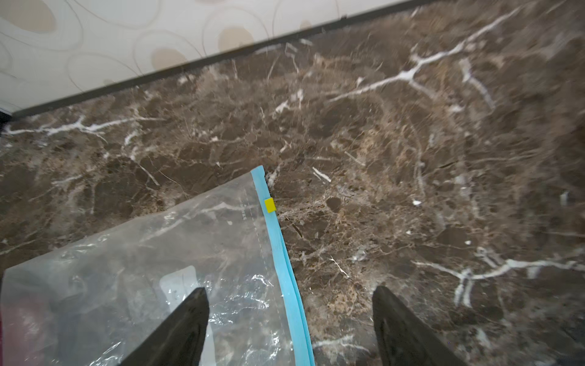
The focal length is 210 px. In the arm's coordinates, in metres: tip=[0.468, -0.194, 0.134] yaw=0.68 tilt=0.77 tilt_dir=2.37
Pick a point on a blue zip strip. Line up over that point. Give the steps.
Blue zip strip: pixel (291, 295)
Where the gripper would land: (304, 270)
Error right in the picture ≈ -0.013 m
Error up in the picture ≈ -0.021 m
Picture right, in the arm's axes = (cos(yaw), sin(yaw)) = (cos(0.68), sin(0.68)) = (0.778, 0.629)
Picture up, in the arm's axes = (-sin(yaw), cos(yaw)) = (-0.629, 0.778)
Move = error right × picture right + error up × picture up = -0.013 × (0.778, 0.629) + (-0.021) × (-0.629, 0.778) = (0.003, -0.025) m
New position = tip + move = (0.468, -0.194) + (0.003, -0.025) = (0.471, -0.219) m
Distance to move = √(0.003² + (-0.025)²) = 0.025 m
Lined up to begin with (within 0.02 m)? 0.025 ≥ 0.02, so no
